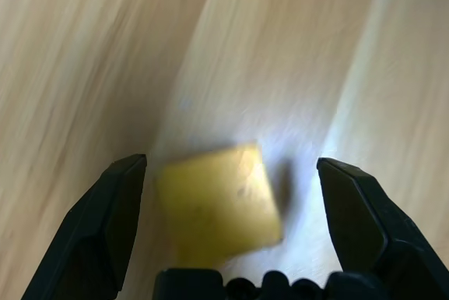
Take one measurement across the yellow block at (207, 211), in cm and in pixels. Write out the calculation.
Real size ≈ 4.0 cm
Opposite edges: (167, 223), (272, 193)
Apparent size = √((272 - 167)² + (223 - 193)²) = 109 px
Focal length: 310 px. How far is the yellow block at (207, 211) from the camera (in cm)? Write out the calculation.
Distance from the camera = focal length × real size / apparent size = 310 × 4.0 / 109 = 11.4 cm
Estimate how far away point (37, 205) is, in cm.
14.4
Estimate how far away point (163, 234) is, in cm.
14.6
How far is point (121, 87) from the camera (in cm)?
14.9
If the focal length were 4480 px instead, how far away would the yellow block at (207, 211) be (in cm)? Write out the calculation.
Distance from the camera = focal length × real size / apparent size = 4480 × 4.0 / 109 = 164.4 cm
